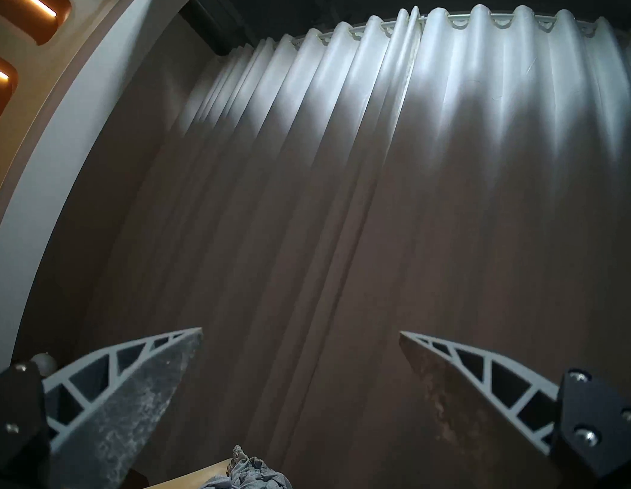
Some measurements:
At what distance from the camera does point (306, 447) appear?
~0.97 m

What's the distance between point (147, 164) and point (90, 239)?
~0.71 m

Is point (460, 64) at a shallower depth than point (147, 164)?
yes

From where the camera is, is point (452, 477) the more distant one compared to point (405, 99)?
no

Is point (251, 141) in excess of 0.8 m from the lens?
yes

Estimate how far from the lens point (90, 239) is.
~1.88 m

